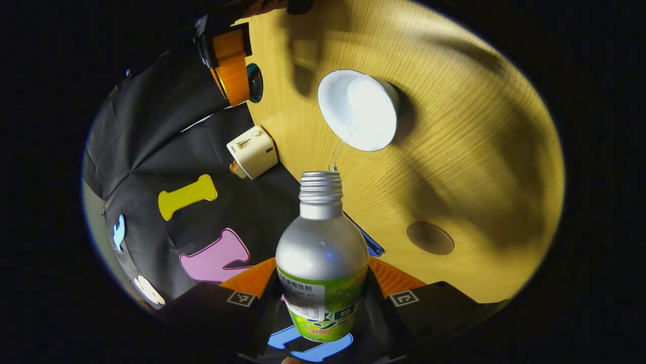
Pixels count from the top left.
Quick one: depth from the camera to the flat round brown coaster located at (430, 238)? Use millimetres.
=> 235
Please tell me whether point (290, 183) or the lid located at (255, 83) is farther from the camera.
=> point (290, 183)
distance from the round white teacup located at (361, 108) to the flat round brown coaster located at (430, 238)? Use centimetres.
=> 27.3
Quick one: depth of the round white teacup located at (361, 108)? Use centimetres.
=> 13.3
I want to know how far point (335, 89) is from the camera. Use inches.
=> 4.8
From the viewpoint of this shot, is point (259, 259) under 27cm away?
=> No.
